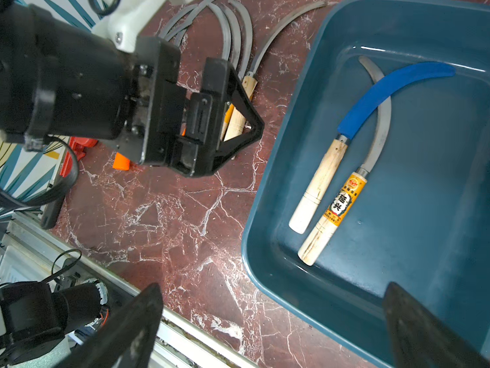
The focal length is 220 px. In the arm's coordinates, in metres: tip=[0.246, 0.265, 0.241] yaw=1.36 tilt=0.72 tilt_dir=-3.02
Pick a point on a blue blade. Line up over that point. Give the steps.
Blue blade: at (415, 72)
Spot straight below the gripper: (315, 244)
Gap right in the image ≈ 0.138 m
Gap up in the image ≈ 0.206 m
Image right, in the arm's axes = (cos(yaw), sin(yaw)) = (cos(1.36), sin(1.36)) = (0.209, 0.978)
Image up, in the arm's axes = (-sin(yaw), cos(yaw)) = (-0.978, 0.209)
Move = gap right · image right + gap up · image up = 0.138 · (0.209, 0.978) + 0.206 · (-0.978, 0.209) = (-0.173, 0.178) m
Target = tip + move = (0.246, 0.265) + (-0.173, 0.178) = (0.073, 0.443) m
Distance to move = √((-0.173)² + 0.178²) = 0.248 m
Lined up before the move (within 0.02 m)? 0.248 ≥ 0.02, so no
